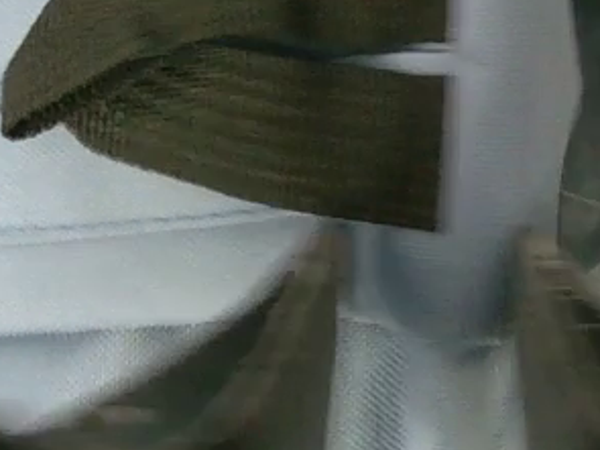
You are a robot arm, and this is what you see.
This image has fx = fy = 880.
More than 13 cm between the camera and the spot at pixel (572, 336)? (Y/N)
N
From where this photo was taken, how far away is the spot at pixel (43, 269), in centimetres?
19.4
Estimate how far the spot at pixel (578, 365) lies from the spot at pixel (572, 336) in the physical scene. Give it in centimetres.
0.8
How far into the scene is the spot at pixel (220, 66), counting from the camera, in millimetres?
156
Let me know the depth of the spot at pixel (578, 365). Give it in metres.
0.088
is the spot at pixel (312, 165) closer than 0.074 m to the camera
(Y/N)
N
